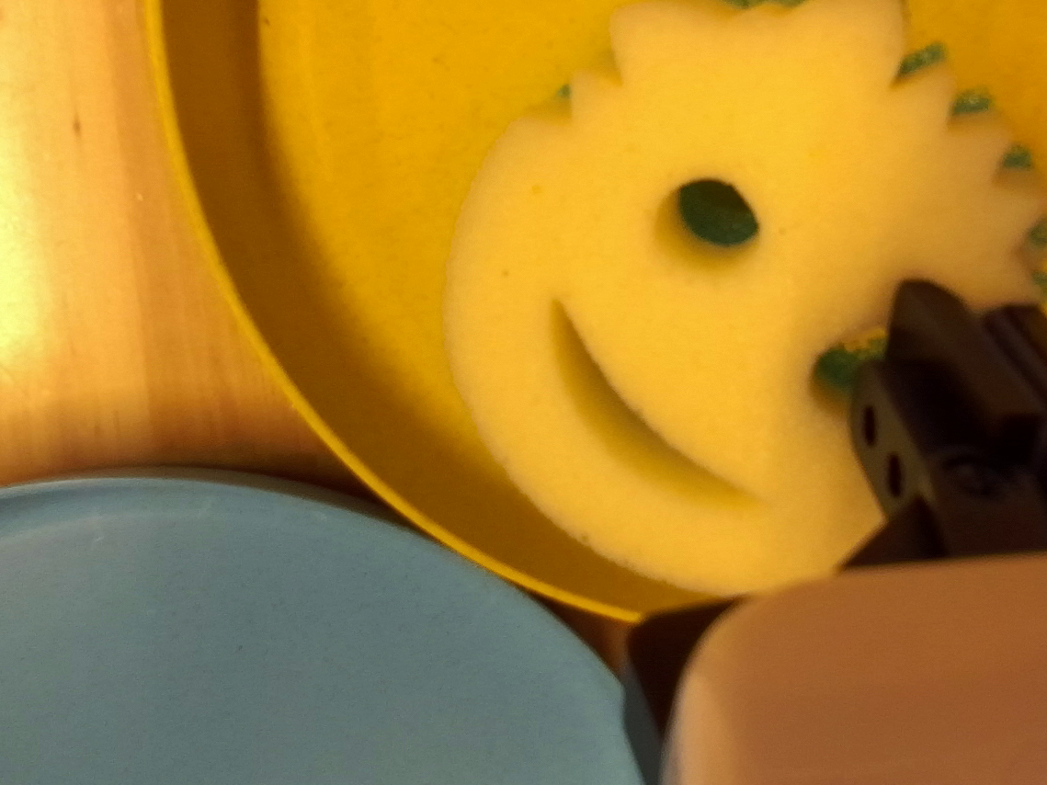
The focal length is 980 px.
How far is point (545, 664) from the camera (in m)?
0.246
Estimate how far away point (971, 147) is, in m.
0.142
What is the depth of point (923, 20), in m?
0.196
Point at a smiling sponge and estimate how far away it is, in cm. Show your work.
Location: (683, 324)
Edge pixels: (531, 501), (940, 60)
Size in the image = sqrt((940 - 531)**2 + (501 - 60)**2) = 601 px
Real size ~ 9.4 cm
Distance from the camera = focal length * real size / size in the image = 980 * 9.4 / 601 = 15.3 cm
